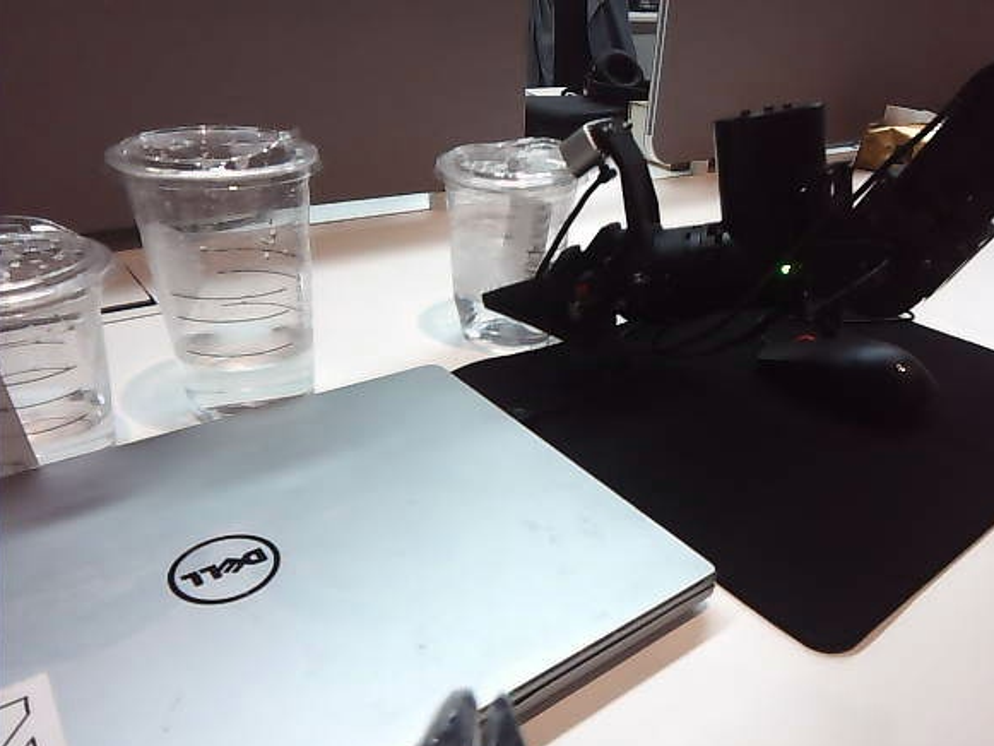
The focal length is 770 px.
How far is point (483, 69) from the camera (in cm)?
78.5
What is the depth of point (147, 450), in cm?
37.5
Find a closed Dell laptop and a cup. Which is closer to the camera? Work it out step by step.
Closed Dell laptop: pixel (337, 563), depth ≈ 31.2 cm
Cup: pixel (500, 223), depth ≈ 48.2 cm
Comparison: 31.2 < 48.2
Closer: closed Dell laptop
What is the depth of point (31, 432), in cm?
34.7
